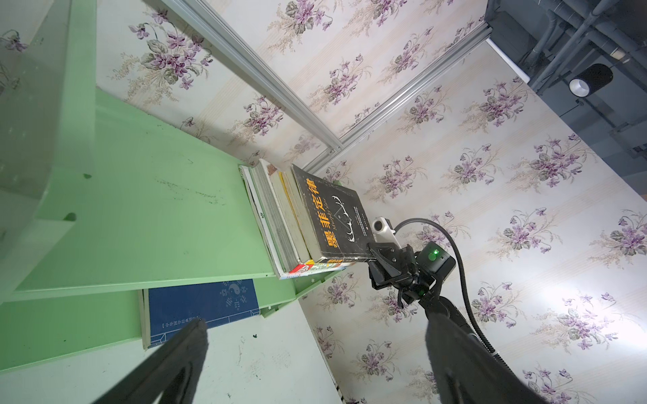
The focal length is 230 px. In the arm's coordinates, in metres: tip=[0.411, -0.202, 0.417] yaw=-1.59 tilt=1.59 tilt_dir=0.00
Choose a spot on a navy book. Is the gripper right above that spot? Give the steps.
Navy book: pixel (221, 302)
Where the gripper would land: below the picture
Gap right in the picture ≈ 0.060 m
Gap up in the picture ≈ 0.202 m
Picture right, in the arm's axes = (cos(yaw), sin(yaw)) = (cos(-1.59), sin(-1.59)) = (-0.019, -1.000)
Picture up, in the arm's axes = (-sin(yaw), cos(yaw)) = (1.000, -0.019)
Move = gap right · picture right + gap up · picture up = 0.060 · (-0.019, -1.000) + 0.202 · (1.000, -0.019) = (0.201, -0.064) m
Target = tip + move = (0.411, -0.202) + (0.201, -0.064) = (0.612, -0.266) m
Length of the move = √(0.201² + (-0.064)²) = 0.211 m
Lined up (within 0.02 m)? 0.211 ≥ 0.02, so no
